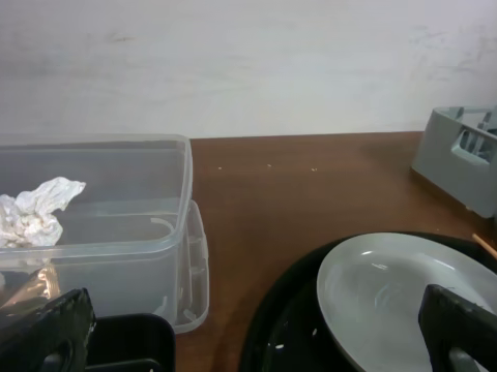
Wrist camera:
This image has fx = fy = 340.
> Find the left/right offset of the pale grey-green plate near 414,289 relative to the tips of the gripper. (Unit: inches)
right by 6.0 inches
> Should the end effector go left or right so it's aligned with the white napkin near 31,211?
left
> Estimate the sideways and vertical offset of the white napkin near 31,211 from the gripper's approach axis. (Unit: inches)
left by 8.6 inches and down by 3.6 inches
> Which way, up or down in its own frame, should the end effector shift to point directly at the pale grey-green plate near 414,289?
down
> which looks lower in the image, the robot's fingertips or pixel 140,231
the robot's fingertips
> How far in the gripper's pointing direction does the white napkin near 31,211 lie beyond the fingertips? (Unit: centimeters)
about 20.7 centimeters
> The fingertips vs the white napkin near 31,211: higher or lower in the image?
lower
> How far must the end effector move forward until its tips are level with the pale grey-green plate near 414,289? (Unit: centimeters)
about 17.8 centimeters
